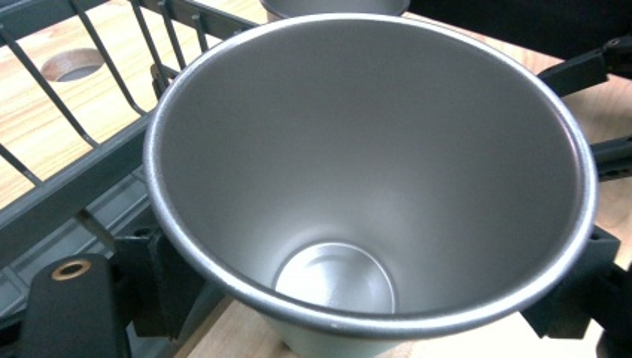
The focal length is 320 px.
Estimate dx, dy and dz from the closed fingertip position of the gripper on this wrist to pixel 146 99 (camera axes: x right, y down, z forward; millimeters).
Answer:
(-138, -68, 131)

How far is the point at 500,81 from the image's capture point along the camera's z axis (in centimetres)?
7.4

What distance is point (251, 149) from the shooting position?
0.09 meters

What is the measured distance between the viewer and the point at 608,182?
0.20m

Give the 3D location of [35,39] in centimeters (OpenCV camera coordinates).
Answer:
(-25.9, -12.9, 29.6)

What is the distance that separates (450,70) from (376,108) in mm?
22

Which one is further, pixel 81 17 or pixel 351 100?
pixel 81 17

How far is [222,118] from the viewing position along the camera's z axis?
77 mm

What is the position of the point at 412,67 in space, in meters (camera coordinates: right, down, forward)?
(0.025, -0.030, 0.085)

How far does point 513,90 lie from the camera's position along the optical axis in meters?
0.07

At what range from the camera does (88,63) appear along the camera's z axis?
29.6cm

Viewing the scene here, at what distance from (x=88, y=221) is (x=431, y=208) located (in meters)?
0.10

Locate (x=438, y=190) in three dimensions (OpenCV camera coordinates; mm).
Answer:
(36, 3, 95)

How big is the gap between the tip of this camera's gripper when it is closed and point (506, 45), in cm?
27.5

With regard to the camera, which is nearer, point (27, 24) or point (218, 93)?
point (218, 93)

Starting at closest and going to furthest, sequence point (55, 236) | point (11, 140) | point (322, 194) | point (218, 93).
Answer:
point (218, 93), point (322, 194), point (55, 236), point (11, 140)

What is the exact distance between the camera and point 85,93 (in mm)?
248

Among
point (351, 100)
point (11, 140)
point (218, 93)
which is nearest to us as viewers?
point (218, 93)

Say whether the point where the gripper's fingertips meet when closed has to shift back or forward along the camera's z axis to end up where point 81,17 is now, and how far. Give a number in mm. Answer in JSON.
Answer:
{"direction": "forward", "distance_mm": 20}

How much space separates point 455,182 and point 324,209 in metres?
0.05

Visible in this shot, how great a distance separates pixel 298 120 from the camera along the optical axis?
95mm

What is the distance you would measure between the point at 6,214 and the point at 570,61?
30.7cm

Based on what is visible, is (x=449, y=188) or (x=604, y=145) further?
(x=604, y=145)

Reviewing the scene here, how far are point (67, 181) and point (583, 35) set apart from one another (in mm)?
1046

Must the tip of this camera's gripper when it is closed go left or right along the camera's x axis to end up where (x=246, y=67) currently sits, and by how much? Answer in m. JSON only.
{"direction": "left", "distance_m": 0.026}

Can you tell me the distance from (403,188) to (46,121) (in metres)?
0.26

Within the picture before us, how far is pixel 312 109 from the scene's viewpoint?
0.310ft
